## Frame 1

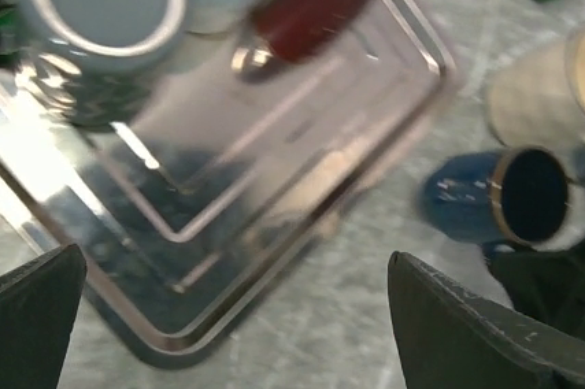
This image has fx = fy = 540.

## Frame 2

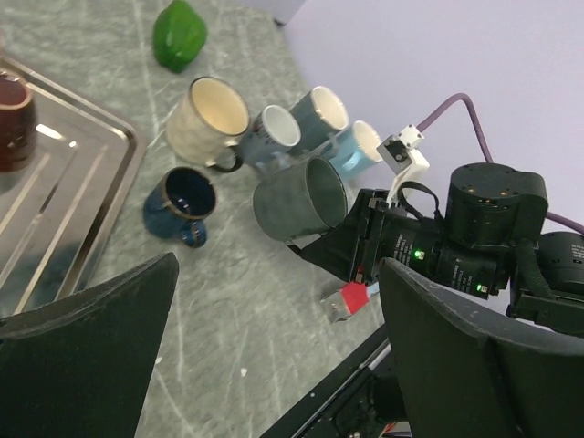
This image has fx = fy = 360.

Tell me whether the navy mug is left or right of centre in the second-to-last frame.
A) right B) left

A) right

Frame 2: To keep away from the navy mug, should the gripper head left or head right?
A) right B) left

A) right

